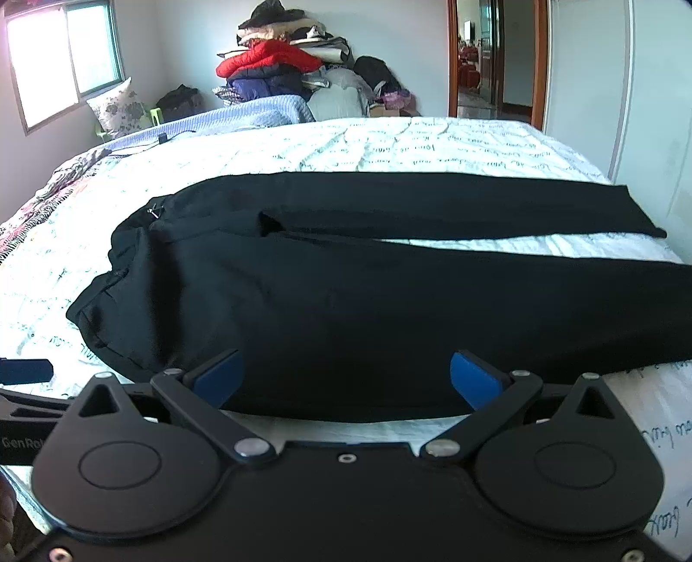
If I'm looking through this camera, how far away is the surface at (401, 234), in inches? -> Around 12.9 in
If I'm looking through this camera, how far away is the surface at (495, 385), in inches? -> Around 3.6 in
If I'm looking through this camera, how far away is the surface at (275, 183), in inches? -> Around 16.3 in
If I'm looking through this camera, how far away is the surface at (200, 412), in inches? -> Around 2.7 in
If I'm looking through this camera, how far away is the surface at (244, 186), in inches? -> Around 16.4 in
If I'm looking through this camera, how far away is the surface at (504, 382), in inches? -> Around 3.5 in
